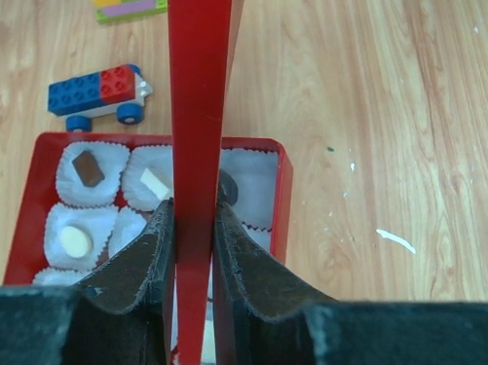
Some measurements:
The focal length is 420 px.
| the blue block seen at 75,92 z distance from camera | 17.1 in |
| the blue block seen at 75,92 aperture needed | 1.4 in |
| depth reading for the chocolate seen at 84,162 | 17.5 in |
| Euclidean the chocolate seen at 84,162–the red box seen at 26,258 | 4.4 in |
